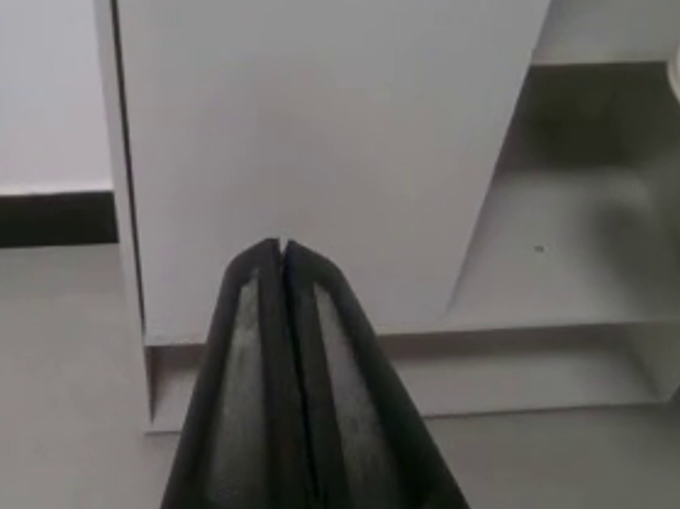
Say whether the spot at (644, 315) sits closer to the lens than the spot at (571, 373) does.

yes

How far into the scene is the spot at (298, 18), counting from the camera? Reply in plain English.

Looks like 38.5cm.

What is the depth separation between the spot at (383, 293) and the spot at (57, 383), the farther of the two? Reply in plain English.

The spot at (57, 383) is farther by 9.0cm.

